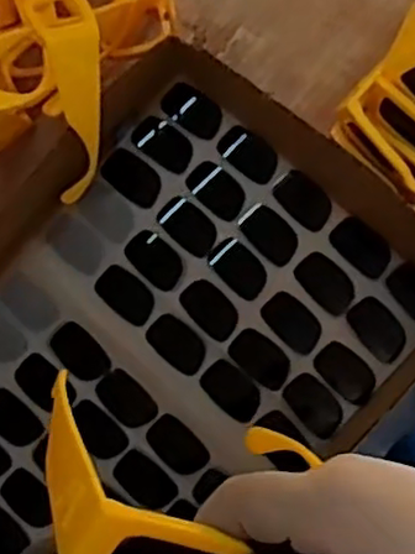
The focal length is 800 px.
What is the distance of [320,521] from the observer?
27.7 cm

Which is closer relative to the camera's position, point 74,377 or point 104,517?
point 104,517

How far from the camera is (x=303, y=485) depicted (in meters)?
0.285

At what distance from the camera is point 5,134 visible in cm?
66.3

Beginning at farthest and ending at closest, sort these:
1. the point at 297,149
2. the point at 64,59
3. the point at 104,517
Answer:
the point at 297,149 > the point at 64,59 > the point at 104,517

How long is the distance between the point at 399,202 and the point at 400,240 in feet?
0.119

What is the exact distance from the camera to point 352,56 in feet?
2.185

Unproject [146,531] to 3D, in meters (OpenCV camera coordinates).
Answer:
(-0.022, 0.090, 0.276)

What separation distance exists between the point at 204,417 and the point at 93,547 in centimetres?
34.2

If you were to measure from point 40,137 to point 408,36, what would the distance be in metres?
0.298

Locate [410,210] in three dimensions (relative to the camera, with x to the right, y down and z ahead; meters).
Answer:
(0.147, -0.047, 0.585)

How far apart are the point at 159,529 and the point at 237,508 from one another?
0.030 m

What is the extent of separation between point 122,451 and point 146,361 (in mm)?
73

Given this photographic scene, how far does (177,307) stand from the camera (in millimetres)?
630

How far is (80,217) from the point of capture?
2.139 ft

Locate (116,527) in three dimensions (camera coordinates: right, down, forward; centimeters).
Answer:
(-3.2, 8.8, 27.3)

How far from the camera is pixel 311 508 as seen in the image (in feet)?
0.916

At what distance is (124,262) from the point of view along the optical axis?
0.641 meters

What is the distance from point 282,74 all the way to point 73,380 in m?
0.298

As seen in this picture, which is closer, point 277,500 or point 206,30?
point 277,500

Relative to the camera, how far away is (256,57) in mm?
670

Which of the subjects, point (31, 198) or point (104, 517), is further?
point (31, 198)

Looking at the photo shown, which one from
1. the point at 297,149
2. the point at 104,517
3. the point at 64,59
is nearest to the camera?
the point at 104,517
